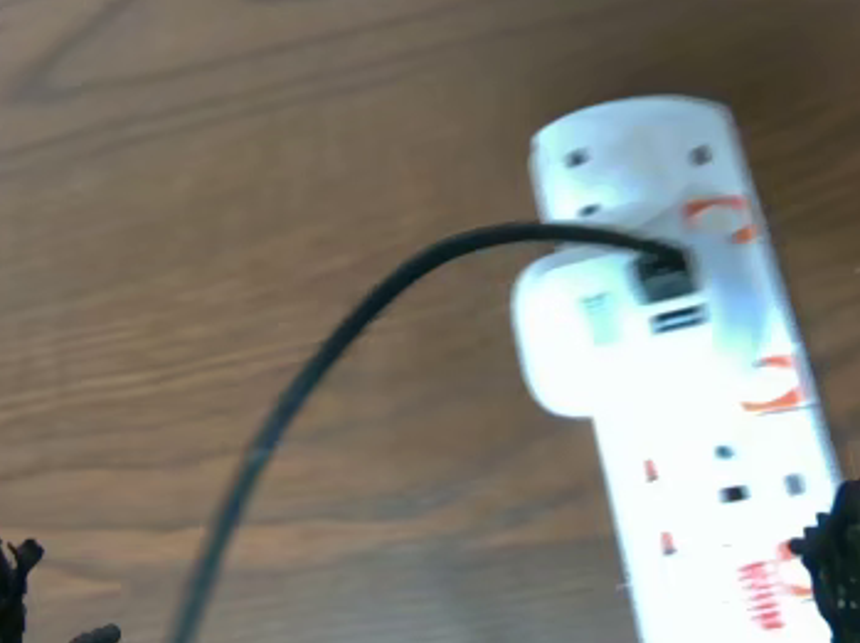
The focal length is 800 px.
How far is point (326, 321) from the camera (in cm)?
32.2
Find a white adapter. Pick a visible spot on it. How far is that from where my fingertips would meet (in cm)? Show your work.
Where the fingertips would meet: at (388, 583), depth ~ 9.5 cm
White adapter: at (661, 355), depth ~ 22.6 cm
Ahead = object depth - fingertip depth = 22.6 - 9.5 = 13.1 cm
Right of the fingertips ~ 7.7 cm
Down from the fingertips ~ -1.6 cm
Distance = sqrt(ahead**2 + right**2 + down**2) = sqrt(13.1**2 + 7.7**2 + (-1.6)**2) = 15.3 cm
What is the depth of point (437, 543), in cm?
29.0
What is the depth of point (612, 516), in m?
0.274
